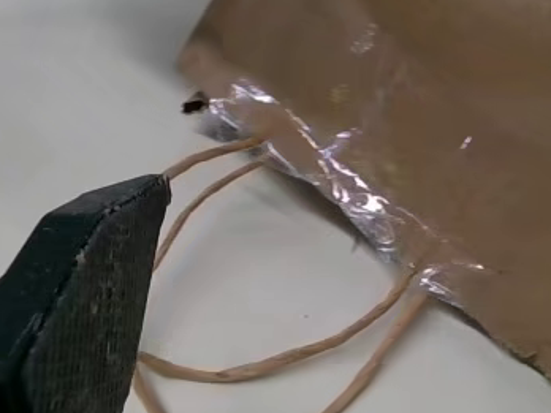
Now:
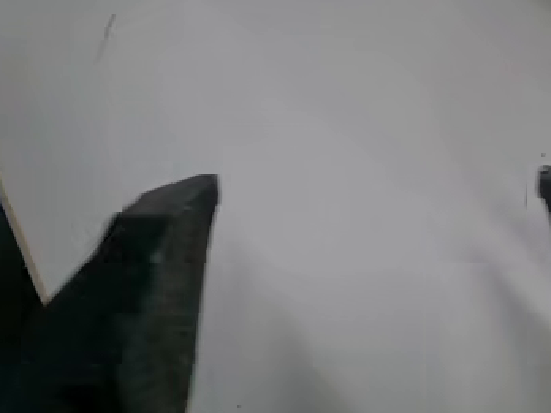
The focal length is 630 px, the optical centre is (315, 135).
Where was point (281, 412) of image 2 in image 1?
out of view
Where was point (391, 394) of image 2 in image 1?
out of view
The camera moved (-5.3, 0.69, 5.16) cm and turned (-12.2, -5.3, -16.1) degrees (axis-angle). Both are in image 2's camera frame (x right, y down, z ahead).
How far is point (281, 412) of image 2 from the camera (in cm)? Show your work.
Match in image 1: out of view, so can't triangulate
Depth by eye ~ 12.7 cm
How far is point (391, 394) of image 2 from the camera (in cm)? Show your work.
Match in image 1: out of view, so can't triangulate
Depth by eye ~ 13.1 cm
